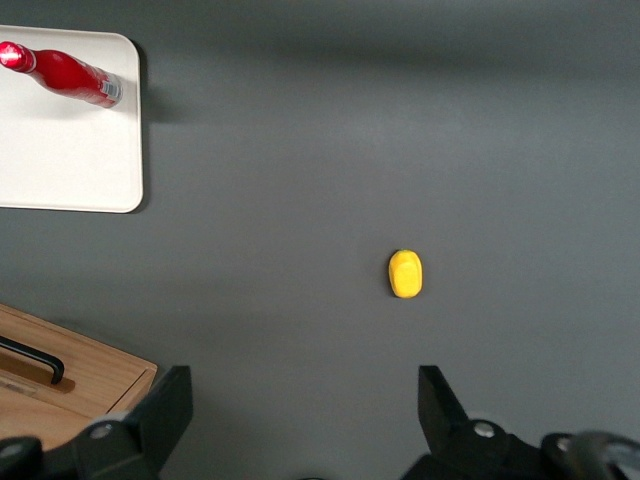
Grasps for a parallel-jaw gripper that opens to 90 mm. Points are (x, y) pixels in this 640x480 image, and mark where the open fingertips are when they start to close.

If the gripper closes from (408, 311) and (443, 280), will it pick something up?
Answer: No

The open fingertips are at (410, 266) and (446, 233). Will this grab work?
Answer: No

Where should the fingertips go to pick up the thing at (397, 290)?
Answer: [[382, 272], [423, 270]]

